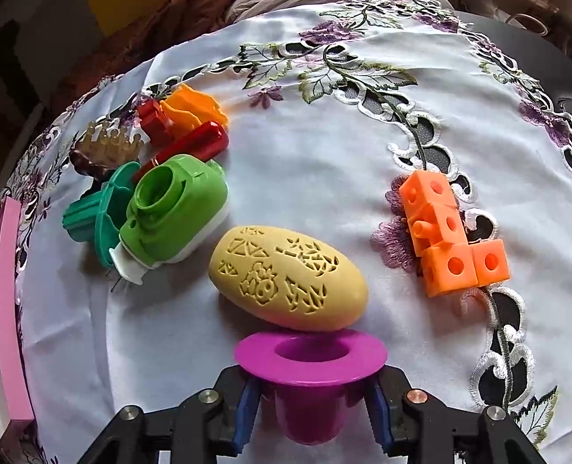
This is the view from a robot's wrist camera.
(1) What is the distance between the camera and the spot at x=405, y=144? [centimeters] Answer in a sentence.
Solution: The z-distance from the camera to the spot at x=405, y=144 is 15.5 centimeters.
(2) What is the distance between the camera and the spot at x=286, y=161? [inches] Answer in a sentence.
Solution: The depth of the spot at x=286, y=161 is 6.6 inches.
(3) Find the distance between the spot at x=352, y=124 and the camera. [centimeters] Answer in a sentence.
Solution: Relative to the camera, the spot at x=352, y=124 sits at a depth of 16.9 centimeters.
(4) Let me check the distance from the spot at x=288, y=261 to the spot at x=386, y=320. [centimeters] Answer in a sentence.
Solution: The estimated distance from the spot at x=386, y=320 to the spot at x=288, y=261 is 5.4 centimeters.
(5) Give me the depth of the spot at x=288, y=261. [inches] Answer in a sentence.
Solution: The range from the camera to the spot at x=288, y=261 is 4.3 inches.
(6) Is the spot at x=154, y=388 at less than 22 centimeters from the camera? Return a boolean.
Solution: True
